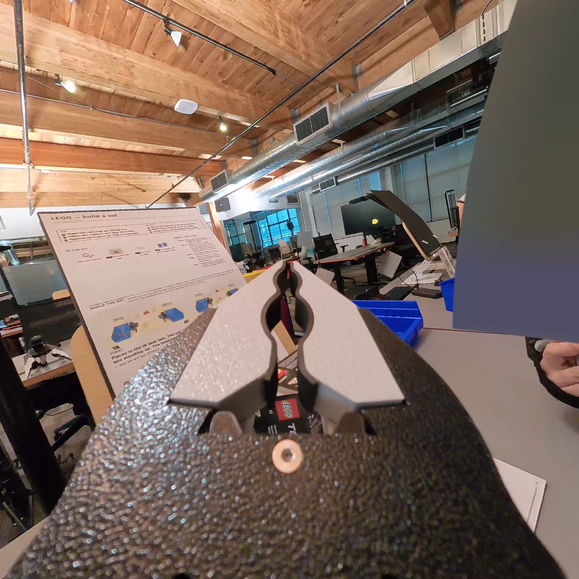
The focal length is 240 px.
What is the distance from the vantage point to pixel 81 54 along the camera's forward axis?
7.707 ft

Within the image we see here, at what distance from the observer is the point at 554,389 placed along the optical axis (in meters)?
0.340

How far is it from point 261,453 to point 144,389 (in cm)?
3.8

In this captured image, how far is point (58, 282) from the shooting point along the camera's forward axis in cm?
486.4

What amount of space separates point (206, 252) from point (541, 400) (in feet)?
2.188

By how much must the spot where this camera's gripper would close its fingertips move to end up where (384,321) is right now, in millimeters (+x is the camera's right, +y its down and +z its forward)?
(301, 116, 617)

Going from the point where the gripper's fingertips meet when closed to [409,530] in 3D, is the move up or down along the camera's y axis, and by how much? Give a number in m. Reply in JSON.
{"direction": "down", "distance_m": 0.055}

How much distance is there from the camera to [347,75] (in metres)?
3.503

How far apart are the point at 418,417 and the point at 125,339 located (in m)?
0.419

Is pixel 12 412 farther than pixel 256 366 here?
Yes

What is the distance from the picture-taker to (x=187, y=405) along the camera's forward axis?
0.063 m

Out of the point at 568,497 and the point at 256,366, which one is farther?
the point at 568,497

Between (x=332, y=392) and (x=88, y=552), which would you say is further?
(x=332, y=392)

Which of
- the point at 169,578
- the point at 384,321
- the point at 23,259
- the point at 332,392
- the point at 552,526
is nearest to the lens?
the point at 169,578

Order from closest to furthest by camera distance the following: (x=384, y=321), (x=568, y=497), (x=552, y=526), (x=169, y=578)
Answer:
(x=169, y=578) < (x=552, y=526) < (x=568, y=497) < (x=384, y=321)

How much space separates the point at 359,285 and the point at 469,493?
4.562 meters

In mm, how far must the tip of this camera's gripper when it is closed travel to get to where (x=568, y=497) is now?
413

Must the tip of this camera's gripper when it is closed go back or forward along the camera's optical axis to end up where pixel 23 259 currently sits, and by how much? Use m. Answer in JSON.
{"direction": "forward", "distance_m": 4.797}

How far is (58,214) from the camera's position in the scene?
0.426 metres

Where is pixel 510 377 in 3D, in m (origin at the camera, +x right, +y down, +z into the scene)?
(0.425, 0.169, 0.466)

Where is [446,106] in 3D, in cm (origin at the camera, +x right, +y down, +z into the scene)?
(289.2, -336.4, 447.6)

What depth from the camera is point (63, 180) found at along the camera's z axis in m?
4.908

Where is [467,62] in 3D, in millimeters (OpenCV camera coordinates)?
(1984, -2529, 2711)

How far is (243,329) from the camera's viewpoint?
87mm

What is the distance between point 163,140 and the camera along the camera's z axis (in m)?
4.036

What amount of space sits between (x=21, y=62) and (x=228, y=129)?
3071 millimetres

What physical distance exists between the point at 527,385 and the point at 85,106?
5.015 m
